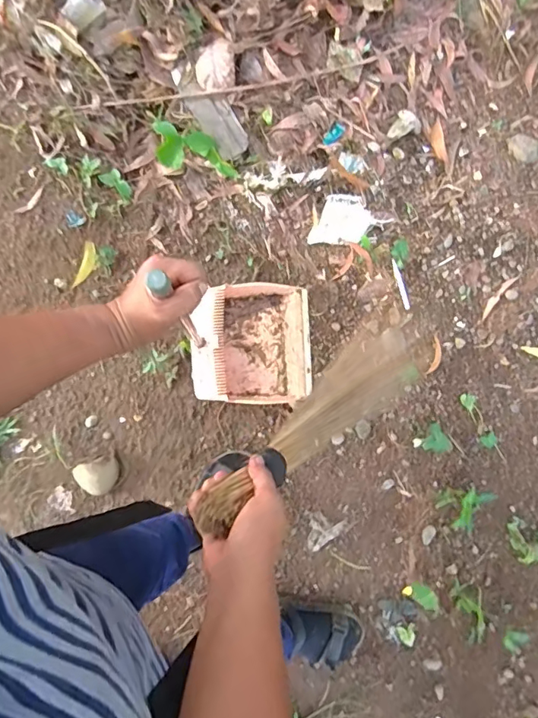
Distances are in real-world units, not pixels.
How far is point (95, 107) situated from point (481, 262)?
1.04 meters

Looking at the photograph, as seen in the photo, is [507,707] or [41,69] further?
[41,69]

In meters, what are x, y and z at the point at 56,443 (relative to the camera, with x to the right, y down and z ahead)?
(-0.496, 0.193, 1.219)

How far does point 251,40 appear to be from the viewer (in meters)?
1.11

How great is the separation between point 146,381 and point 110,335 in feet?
2.46

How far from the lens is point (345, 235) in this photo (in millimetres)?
1143

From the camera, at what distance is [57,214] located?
4.004 feet

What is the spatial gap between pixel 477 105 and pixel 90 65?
3.234 feet

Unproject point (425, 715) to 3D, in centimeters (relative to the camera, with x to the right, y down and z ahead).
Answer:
(33.0, 73.5, 106.2)

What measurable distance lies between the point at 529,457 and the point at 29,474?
3.878 ft

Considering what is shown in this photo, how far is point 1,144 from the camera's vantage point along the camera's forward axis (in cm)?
125.2

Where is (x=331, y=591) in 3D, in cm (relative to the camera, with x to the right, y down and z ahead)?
(14.2, 50.0, 110.2)

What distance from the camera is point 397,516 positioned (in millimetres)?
1090

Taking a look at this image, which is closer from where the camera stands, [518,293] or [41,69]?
[518,293]

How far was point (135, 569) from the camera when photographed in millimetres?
705

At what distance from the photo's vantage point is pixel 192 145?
3.777ft

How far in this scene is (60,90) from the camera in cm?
123.2

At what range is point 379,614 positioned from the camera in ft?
3.54

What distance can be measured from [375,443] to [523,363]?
0.40 metres

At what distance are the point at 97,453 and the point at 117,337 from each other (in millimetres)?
825

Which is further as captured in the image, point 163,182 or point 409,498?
point 163,182
